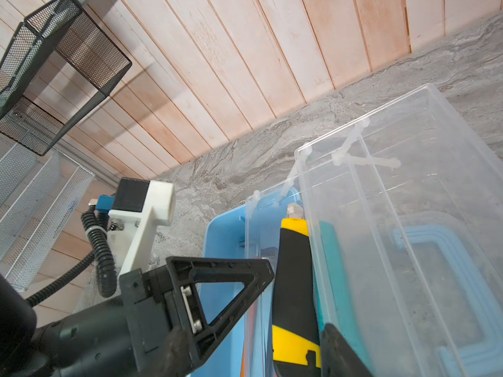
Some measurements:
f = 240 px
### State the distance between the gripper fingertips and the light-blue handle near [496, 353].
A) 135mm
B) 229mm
B) 229mm

